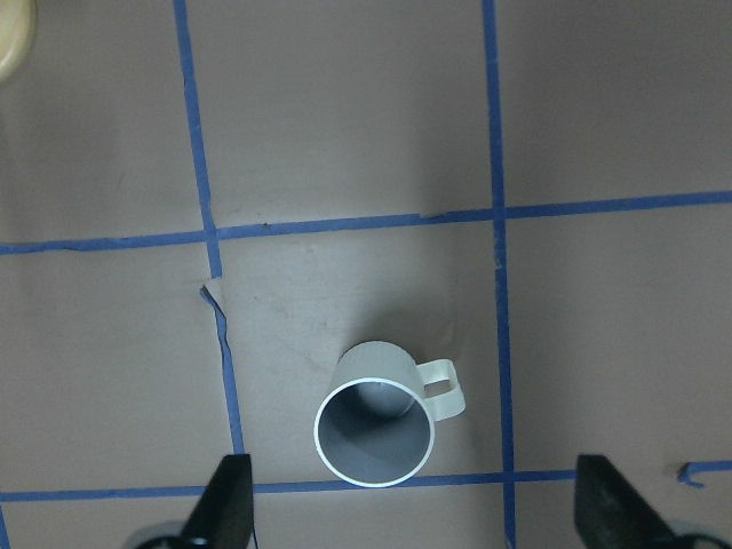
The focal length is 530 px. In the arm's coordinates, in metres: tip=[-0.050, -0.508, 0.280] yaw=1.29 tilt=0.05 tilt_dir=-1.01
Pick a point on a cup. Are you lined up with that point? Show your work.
Cup: pixel (378, 416)
Where the gripper would land: (397, 292)
Offset right in the image ≈ -0.018 m
Offset up in the image ≈ -0.110 m
Image right, in the arm's axes = (cos(yaw), sin(yaw)) = (cos(1.29), sin(1.29)) = (0.277, 0.961)
Image up, in the arm's axes = (-sin(yaw), cos(yaw)) = (-0.961, 0.277)
Move = offset right × image right + offset up × image up = -0.018 × (0.277, 0.961) + (-0.110) × (-0.961, 0.277) = (0.101, -0.048) m
Goal = tip + move = (-0.050, -0.508) + (0.101, -0.048) = (0.051, -0.556) m
Distance to move = √(0.101² + (-0.048)²) = 0.112 m
Lined up (within 0.02 m)? 0.112 ≥ 0.02, so no
